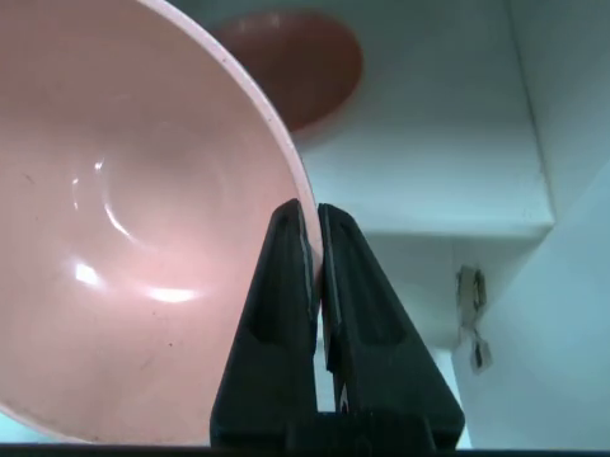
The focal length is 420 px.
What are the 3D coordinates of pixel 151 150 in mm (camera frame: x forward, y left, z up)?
(149, 57, 29)

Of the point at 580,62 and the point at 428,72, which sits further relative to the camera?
the point at 428,72

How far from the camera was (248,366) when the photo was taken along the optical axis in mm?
72

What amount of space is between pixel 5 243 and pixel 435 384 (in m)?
0.156

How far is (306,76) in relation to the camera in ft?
1.138

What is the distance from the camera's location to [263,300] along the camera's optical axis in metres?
0.084

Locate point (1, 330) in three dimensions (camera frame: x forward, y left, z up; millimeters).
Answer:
(142, 110, -37)

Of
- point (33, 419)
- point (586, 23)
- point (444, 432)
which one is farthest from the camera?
point (586, 23)

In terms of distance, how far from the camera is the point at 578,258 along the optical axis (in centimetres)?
24.6

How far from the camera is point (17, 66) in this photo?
0.123 m

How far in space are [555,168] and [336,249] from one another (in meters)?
0.233

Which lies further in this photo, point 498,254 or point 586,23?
point 498,254

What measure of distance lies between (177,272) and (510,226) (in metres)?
0.211

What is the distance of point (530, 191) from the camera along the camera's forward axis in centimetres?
27.5

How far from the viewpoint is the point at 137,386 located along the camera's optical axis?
146 millimetres

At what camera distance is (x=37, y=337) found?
0.484 feet

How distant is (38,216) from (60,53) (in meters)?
0.064

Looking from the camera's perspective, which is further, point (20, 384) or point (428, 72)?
point (428, 72)

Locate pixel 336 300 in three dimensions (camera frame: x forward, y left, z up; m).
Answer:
(0.086, -0.006, -0.015)

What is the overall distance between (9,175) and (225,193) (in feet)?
0.264

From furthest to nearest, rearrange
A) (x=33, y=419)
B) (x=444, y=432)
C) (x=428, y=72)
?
(x=428, y=72) → (x=33, y=419) → (x=444, y=432)

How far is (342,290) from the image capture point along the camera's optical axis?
0.087 meters

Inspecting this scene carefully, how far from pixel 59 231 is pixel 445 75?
307mm
